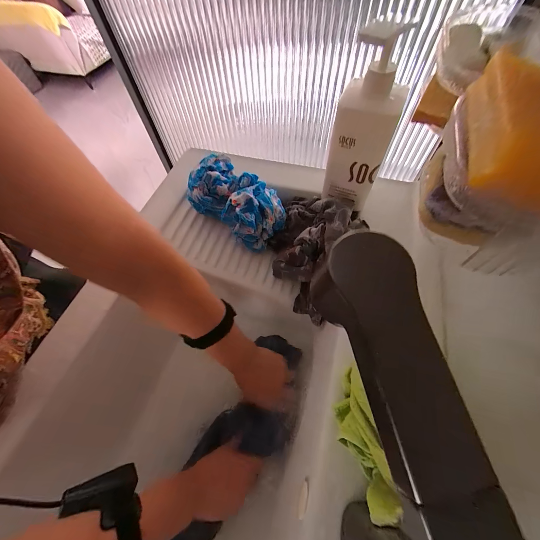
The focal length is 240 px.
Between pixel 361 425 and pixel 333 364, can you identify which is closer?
pixel 361 425

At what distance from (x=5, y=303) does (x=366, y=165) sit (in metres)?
0.423

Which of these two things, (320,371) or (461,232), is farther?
(320,371)

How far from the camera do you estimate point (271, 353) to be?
0.401 meters

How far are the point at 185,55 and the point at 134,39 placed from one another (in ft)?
0.290

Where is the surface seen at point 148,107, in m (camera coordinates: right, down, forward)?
(-0.251, -0.335, 0.497)

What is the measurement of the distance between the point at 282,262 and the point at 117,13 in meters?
0.468

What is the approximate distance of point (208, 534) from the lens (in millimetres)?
320

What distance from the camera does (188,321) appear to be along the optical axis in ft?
0.956

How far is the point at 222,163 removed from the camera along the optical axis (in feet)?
1.390

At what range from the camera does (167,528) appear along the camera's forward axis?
0.886 ft

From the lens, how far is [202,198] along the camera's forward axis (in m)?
0.412

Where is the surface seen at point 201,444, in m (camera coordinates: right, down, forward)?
(-0.100, 0.255, 0.352)

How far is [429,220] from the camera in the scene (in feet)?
0.595

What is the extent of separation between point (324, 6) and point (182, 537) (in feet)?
2.222

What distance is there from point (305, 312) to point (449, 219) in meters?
0.280

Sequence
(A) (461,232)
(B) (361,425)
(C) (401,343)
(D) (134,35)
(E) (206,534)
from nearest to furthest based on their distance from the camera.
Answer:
(C) (401,343) → (A) (461,232) → (B) (361,425) → (E) (206,534) → (D) (134,35)

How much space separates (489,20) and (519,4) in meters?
0.026

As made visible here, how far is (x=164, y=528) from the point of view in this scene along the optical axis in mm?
269

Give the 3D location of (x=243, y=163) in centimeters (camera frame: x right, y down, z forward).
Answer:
(-5.6, -22.2, 50.2)

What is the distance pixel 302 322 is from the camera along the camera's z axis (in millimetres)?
445

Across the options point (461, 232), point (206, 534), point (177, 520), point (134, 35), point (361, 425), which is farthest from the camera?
point (134, 35)

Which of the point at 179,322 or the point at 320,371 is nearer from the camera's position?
the point at 179,322
